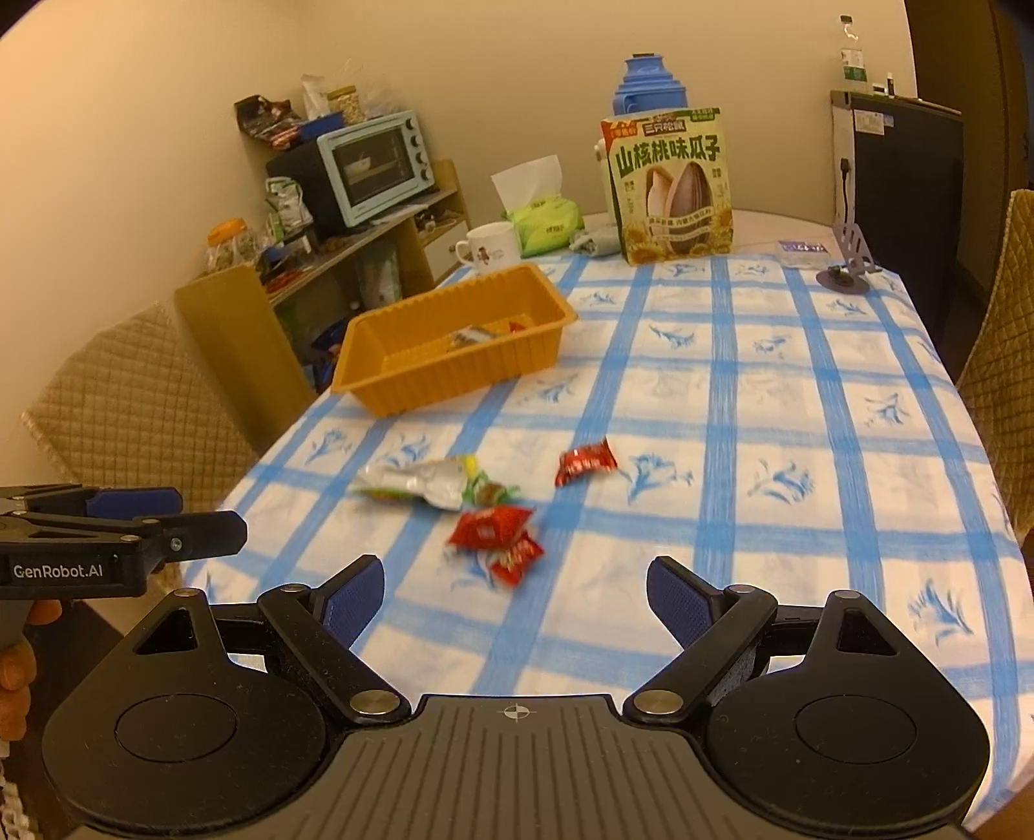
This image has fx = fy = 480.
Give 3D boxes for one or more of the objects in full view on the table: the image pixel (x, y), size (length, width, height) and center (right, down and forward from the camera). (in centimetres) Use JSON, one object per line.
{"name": "red candy packet", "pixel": [510, 568], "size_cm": [3.5, 2.2, 2.0], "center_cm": [0.0, 10.2, 33.6]}
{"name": "red candy packet", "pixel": [498, 527], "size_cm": [6.0, 2.7, 3.0], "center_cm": [-1.9, 8.4, 35.9]}

